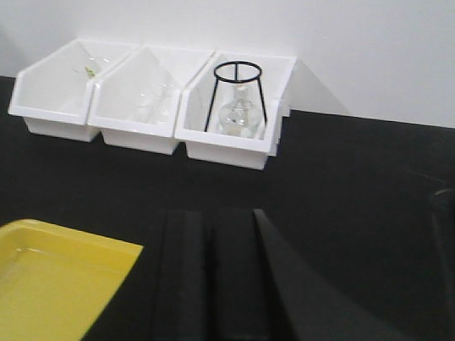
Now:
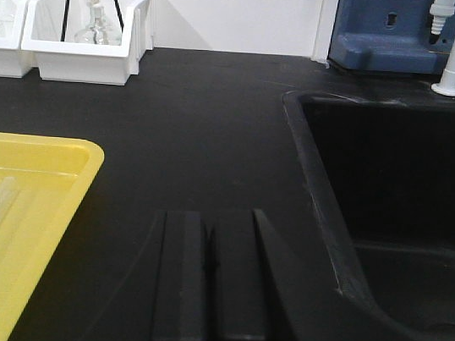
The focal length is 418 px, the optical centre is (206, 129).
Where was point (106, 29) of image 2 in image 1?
[248, 109]
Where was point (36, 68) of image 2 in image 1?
[184, 144]
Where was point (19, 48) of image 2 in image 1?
[172, 137]
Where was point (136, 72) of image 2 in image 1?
[274, 154]
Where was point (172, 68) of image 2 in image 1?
[310, 144]
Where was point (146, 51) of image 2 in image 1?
[283, 119]
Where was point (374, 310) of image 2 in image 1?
out of view
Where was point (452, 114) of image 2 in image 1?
out of view
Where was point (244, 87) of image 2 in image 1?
[387, 180]
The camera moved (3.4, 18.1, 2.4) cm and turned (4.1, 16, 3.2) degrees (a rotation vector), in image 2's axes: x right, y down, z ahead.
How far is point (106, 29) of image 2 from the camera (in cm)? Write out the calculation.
Match in image 1: (248, 109)
Lens distortion: small
Without the rotation = (248, 109) rotated by (-4.1, -16, -3.2) degrees = (130, 140)
Disparity in y = 140 − 29 = 111 px
Pixels from centre = 140 − 129 = 11 px
Depth = (focal length × move down − pixels from centre × move ahead) / disparity = (418 × 18.1 − 11 × 2.4) / 111 = (7565.8 − 26.4) / 111 = 7539.4 / 111 = 67.9 cm
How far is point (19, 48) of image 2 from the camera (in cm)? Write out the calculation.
Match in image 1: (172, 137)
Lens distortion: small
Without the rotation = (172, 137) rotated by (-4.1, -16, -3.2) degrees = (49, 174)
Disparity in y = 174 − 48 = 126 px
Pixels from centre = 174 − 129 = 45 px
Depth = (focal length × move down − pixels from centre × move ahead) / disparity = (418 × 18.1 − 45 × 2.4) / 126 = (7565.8 − 108) / 126 = 7457.8 / 126 = 59.2 cm
